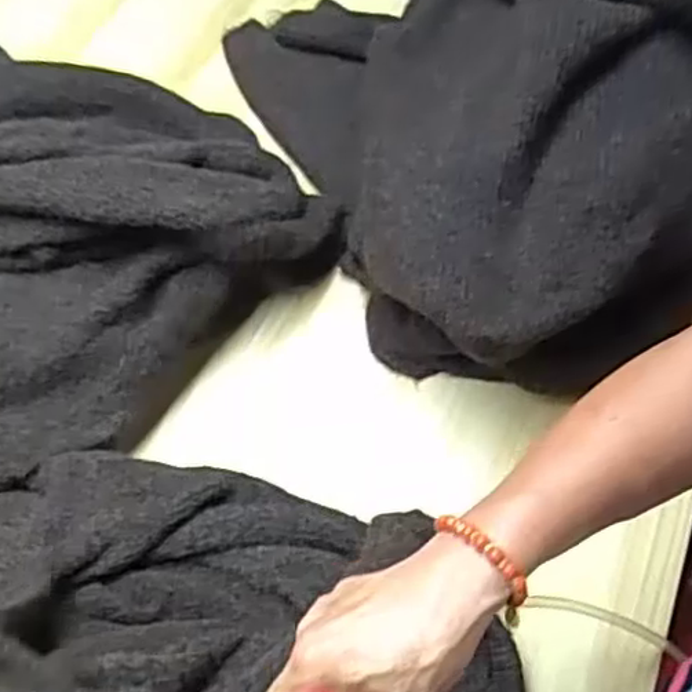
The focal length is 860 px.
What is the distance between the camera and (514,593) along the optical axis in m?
0.40

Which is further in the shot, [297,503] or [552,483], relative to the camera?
[297,503]

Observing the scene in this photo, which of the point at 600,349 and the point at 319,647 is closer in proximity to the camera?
the point at 319,647

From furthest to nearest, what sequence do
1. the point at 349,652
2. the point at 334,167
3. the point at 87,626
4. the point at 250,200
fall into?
the point at 334,167, the point at 250,200, the point at 87,626, the point at 349,652

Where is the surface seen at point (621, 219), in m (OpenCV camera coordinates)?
(0.213, -0.098, 0.655)

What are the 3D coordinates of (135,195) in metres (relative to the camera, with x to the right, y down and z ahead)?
(-0.169, -0.122, 0.714)

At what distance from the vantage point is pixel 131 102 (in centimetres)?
87.8

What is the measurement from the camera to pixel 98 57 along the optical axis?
1055mm

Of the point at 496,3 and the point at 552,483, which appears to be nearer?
the point at 552,483

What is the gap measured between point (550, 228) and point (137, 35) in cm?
64.0

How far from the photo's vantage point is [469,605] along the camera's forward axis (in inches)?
15.30

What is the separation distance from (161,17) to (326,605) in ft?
2.82

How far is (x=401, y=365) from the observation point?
78.4 cm

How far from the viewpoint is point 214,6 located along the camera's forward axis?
1075 mm

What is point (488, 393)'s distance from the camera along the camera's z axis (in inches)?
29.64

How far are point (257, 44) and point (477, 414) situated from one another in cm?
49.0

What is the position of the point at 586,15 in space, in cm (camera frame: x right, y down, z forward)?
(19.6, -26.9, 69.4)

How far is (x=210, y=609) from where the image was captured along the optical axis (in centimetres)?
62.0

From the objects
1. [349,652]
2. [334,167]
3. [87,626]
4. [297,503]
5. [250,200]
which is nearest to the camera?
[349,652]

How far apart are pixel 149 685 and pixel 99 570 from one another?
138mm

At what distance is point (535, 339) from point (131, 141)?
0.40 metres

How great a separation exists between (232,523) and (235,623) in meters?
0.07

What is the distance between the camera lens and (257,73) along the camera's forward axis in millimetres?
932
